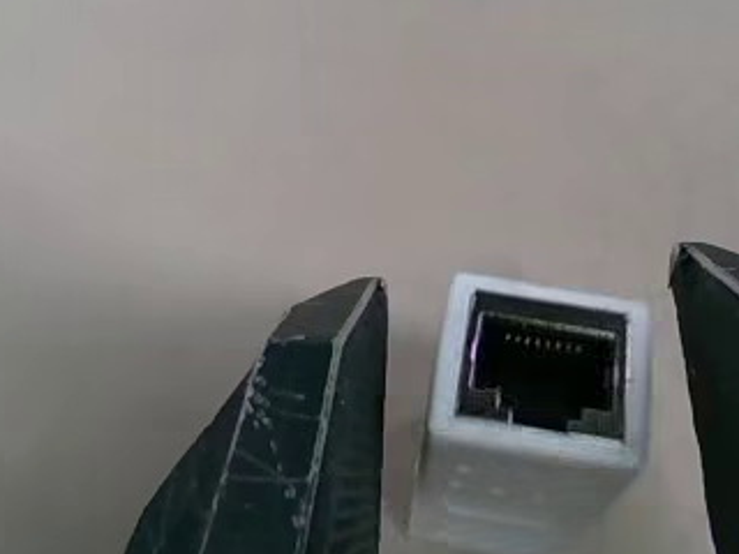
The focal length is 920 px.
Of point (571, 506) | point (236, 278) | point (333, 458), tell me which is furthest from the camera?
point (236, 278)

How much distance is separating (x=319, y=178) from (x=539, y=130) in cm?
3.4

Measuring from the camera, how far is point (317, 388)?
2.96 inches

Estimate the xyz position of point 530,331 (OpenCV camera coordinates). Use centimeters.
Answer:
(1.8, 0.6, 9.9)

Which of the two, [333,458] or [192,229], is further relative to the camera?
[192,229]

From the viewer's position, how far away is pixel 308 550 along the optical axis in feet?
0.203

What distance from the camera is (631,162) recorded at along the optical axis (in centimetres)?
13.3

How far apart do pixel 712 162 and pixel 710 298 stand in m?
0.050

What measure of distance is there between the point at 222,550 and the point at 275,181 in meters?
0.076

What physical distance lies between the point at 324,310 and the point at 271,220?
3.7 cm

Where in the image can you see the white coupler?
[536,412]

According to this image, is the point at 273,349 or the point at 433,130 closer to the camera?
the point at 273,349

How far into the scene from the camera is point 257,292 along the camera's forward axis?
0.121 metres

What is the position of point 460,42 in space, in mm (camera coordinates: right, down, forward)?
(15, -38, 147)

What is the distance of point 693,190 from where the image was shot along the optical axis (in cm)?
13.0

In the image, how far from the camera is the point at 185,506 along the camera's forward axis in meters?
0.066

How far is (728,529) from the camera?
0.086m

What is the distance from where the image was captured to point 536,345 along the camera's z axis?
10.1 cm
